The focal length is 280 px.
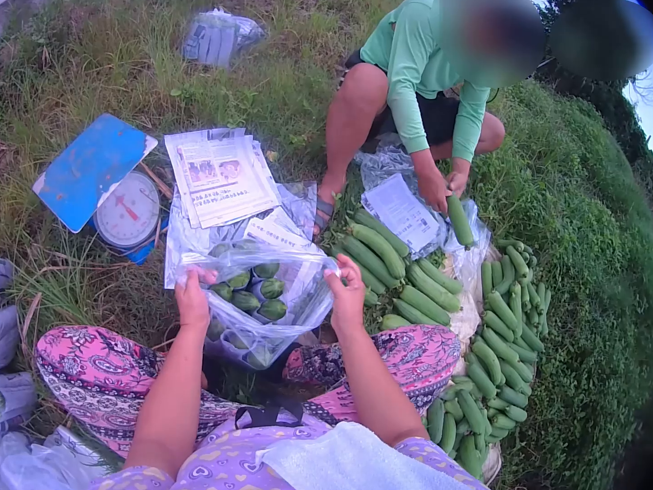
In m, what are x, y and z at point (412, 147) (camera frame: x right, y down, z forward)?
(0.242, -0.265, 0.703)

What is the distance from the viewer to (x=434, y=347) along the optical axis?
0.488m

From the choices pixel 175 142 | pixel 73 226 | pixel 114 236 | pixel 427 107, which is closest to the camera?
pixel 73 226

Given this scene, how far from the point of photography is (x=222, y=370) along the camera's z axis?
579 mm

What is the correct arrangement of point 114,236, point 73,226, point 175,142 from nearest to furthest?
point 73,226 < point 114,236 < point 175,142

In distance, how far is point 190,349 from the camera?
375 mm

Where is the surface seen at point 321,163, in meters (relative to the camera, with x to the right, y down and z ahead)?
(-0.014, -0.304, 1.000)

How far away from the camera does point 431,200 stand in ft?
2.439

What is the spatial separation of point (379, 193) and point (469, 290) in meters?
0.543

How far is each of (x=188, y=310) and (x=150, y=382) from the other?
0.141 metres

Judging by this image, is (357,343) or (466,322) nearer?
(357,343)

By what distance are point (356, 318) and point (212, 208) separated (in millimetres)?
529

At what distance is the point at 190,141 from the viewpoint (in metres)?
0.721

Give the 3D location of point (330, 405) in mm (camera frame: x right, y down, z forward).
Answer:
(16, 286, 438)

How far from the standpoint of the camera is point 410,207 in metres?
1.065

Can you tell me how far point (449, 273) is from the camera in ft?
3.298

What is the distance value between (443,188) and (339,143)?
328 mm

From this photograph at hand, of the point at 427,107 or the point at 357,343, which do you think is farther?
the point at 427,107

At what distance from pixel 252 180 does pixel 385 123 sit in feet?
1.516

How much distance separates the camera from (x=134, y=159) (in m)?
0.512

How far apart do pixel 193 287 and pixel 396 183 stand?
0.889 m

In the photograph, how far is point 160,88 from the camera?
773 mm

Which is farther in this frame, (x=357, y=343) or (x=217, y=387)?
(x=217, y=387)
